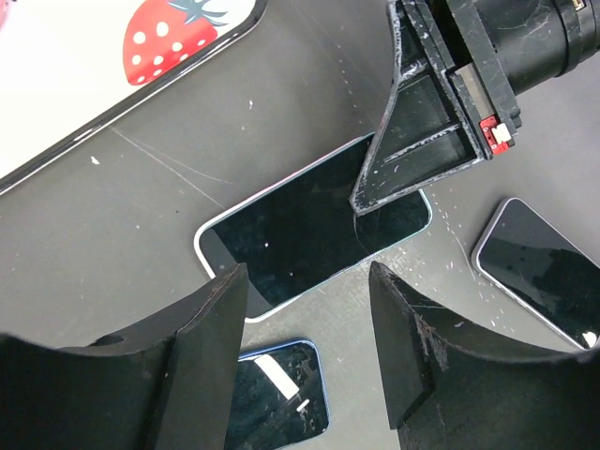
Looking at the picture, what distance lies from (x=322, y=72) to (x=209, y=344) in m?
0.243

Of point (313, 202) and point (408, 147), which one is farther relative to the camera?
point (313, 202)

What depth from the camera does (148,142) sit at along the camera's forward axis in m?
0.251

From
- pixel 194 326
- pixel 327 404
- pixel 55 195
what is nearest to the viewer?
pixel 194 326

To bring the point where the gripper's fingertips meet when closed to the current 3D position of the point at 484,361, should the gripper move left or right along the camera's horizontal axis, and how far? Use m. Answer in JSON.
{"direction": "right", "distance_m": 0.024}

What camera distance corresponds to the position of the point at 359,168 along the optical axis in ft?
0.895

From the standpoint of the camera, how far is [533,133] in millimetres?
325

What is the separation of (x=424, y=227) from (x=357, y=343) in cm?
10.4

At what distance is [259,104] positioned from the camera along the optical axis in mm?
270

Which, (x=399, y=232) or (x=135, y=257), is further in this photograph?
(x=399, y=232)

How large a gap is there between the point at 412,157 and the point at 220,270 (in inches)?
5.72

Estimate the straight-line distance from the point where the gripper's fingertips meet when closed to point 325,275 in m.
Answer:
0.118

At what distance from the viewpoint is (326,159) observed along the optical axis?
10.52 inches

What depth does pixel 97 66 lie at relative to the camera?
0.242 meters

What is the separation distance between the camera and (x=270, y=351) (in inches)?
10.01

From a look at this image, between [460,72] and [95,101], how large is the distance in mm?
224

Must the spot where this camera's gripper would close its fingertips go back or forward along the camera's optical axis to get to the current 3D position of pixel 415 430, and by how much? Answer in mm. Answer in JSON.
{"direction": "back", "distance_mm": 65}

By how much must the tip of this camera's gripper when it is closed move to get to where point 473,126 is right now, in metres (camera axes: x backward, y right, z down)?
(-0.039, 0.086, -0.071)

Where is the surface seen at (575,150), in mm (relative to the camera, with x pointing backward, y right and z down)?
(-335, 250, -70)

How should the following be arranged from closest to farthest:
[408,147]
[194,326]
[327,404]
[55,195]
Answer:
1. [194,326]
2. [408,147]
3. [55,195]
4. [327,404]

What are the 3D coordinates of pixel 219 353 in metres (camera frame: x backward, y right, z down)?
(-0.104, -0.024, 0.037)

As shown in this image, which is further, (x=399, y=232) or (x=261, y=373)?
(x=399, y=232)

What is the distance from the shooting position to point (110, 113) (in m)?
0.236

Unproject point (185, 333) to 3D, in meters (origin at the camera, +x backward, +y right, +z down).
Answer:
(-0.079, -0.026, 0.023)

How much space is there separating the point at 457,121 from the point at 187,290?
0.200 meters

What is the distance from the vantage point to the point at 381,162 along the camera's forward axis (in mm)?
223

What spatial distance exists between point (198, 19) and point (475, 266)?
0.283 meters
